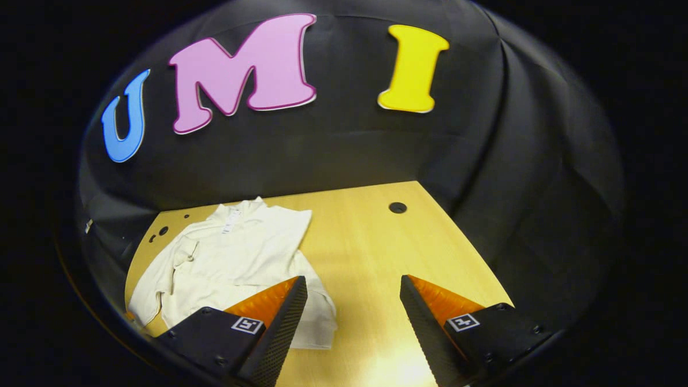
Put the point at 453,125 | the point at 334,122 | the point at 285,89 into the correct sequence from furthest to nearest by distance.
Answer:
1. the point at 453,125
2. the point at 334,122
3. the point at 285,89

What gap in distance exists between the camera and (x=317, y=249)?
1.353 ft

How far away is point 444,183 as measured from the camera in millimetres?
675

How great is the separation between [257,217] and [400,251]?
40.3cm

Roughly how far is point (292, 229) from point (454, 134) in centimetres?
61.2

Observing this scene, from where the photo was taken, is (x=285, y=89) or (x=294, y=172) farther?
(x=294, y=172)

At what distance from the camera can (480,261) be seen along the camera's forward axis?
0.333 meters

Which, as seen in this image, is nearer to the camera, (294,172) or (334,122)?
(334,122)

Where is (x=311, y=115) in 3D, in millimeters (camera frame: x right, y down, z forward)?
(-78, -211, 406)

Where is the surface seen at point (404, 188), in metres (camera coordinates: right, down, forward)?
(0.210, -0.023, 0.629)

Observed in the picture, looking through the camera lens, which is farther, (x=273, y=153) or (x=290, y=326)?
(x=273, y=153)

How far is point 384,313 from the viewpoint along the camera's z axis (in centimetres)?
26.4

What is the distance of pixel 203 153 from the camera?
388mm

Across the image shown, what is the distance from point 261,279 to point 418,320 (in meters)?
0.326

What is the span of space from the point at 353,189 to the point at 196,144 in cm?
51.6

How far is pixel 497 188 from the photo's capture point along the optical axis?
21.93 inches

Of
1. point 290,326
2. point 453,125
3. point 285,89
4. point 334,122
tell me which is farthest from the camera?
point 453,125

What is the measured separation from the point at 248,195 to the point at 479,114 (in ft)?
2.856

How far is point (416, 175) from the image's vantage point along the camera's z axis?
2.095 feet

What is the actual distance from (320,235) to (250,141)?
12.73 inches

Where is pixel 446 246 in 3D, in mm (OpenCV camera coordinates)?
(253, 146, 392)

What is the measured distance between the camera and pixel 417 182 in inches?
25.92

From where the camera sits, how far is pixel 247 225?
47.0cm
